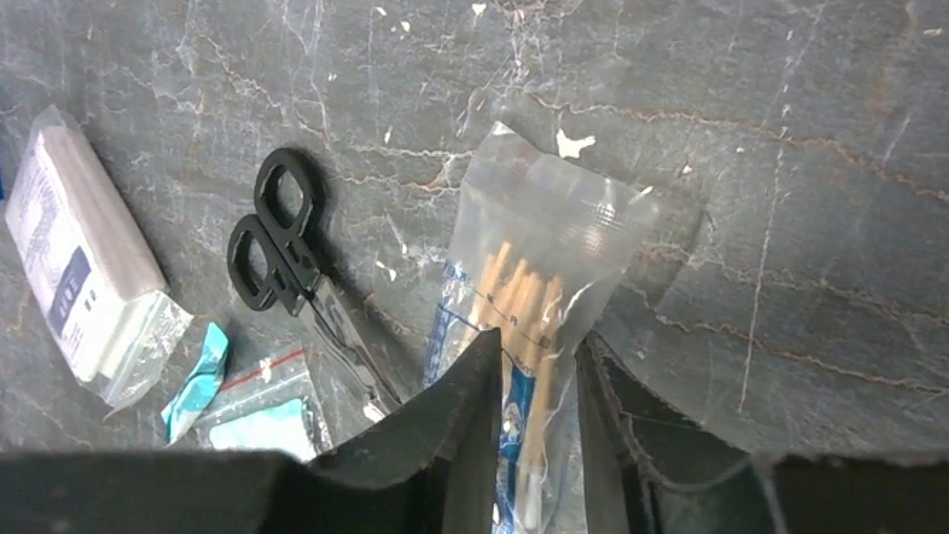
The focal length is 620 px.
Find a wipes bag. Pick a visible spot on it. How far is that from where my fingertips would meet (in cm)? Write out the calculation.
Where the fingertips would meet: pixel (538, 342), depth ≈ 15.0 cm
Wipes bag: pixel (118, 323), depth ≈ 25.0 cm
Forward = object depth − fingertip depth = 25.0 − 15.0 = 10.0 cm
Right of the fingertips ≈ -17.3 cm
Down from the fingertips ≈ 0.4 cm
Total distance = √(forward² + right² + down²) = √(10.0² + (-17.3)² + 0.4²) = 20.0 cm
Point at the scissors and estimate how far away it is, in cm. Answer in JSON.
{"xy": [293, 281], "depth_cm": 20.9}
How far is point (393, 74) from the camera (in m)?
0.184
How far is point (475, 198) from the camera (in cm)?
17.2
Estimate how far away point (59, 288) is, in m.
0.268
